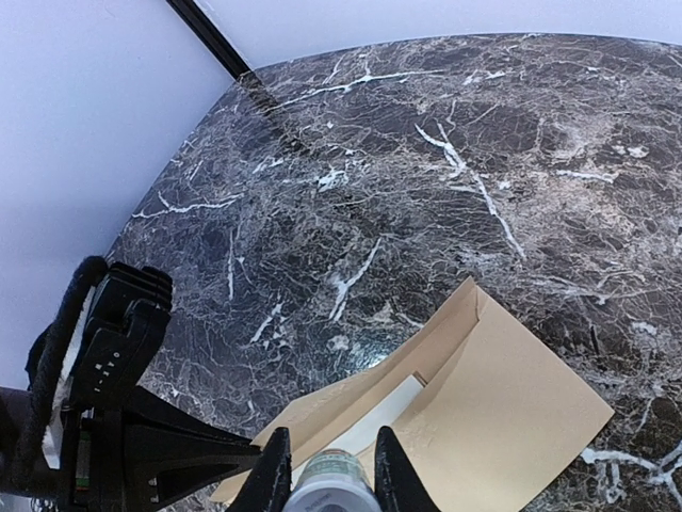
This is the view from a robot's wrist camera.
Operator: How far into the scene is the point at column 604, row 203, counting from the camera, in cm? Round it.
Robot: approximately 19cm
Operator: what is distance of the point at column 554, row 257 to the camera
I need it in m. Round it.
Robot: approximately 0.19m
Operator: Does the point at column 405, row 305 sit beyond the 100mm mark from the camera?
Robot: yep
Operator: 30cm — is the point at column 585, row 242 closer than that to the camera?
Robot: yep
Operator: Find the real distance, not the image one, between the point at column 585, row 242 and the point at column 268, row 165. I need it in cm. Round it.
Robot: approximately 33cm
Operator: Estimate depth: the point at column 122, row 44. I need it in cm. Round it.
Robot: approximately 50cm
